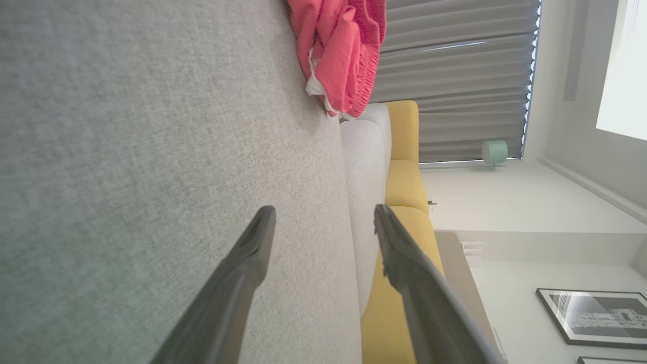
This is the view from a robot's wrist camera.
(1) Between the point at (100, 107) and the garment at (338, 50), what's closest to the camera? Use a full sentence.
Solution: Between the point at (100, 107) and the garment at (338, 50), the lens is nearest to the point at (100, 107).
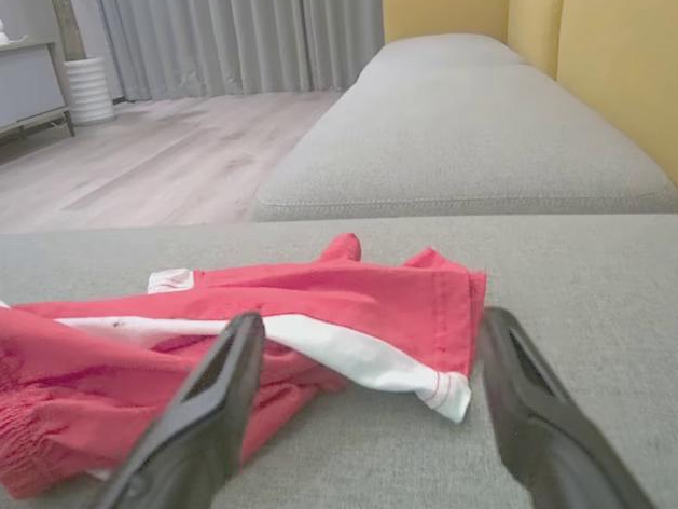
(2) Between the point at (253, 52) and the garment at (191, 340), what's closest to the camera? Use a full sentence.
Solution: Between the point at (253, 52) and the garment at (191, 340), the lens is nearest to the garment at (191, 340).
